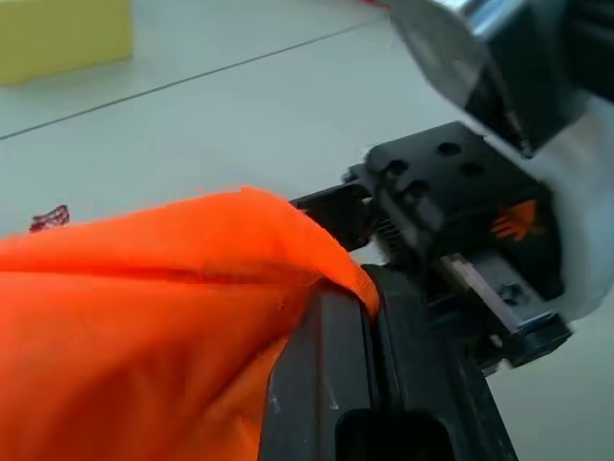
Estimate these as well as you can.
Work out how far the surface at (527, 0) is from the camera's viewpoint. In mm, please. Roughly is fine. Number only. 67
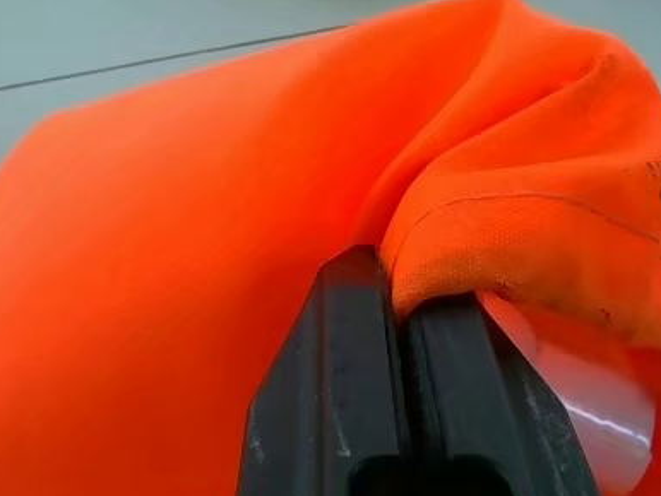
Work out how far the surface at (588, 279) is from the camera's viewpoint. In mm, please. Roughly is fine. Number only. 85
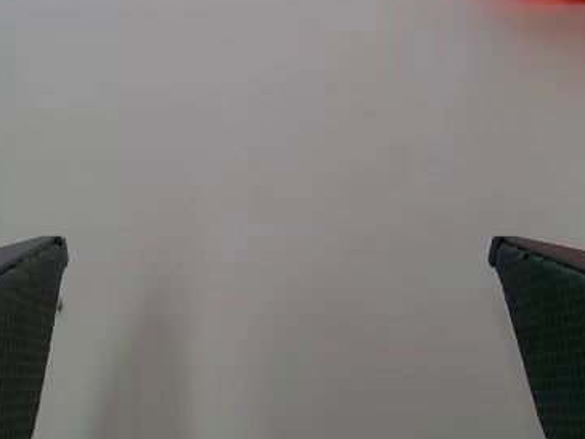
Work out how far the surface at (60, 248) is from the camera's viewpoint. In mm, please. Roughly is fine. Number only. 100
